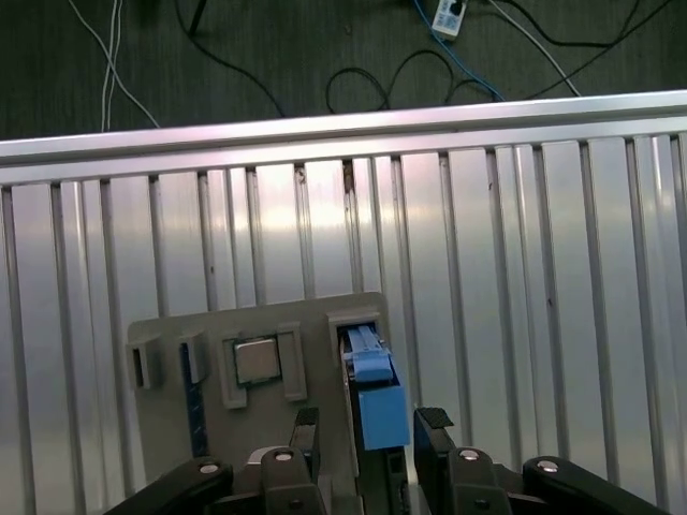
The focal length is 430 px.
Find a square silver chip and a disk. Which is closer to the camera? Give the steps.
Square silver chip: pixel (256, 362), depth ≈ 32.9 cm
Disk: pixel (375, 397), depth ≈ 18.9 cm
Compare the depths: 18.9 < 32.9
Closer to the camera: disk
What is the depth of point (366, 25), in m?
1.200
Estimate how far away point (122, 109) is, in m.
1.190
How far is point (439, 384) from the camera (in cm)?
35.0
